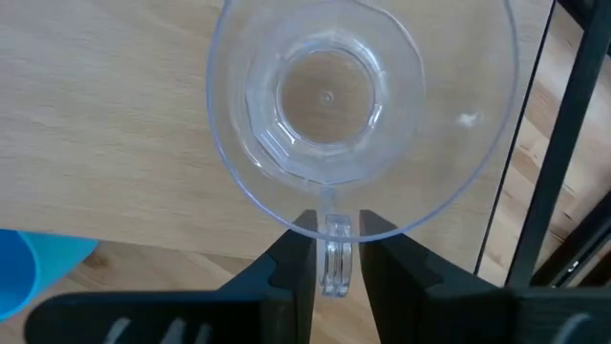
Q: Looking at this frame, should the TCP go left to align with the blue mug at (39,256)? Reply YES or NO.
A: YES
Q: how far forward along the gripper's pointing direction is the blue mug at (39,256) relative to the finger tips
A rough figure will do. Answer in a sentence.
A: Along the gripper's pointing direction, the blue mug at (39,256) lies ahead of the fingertips by 8 centimetres.
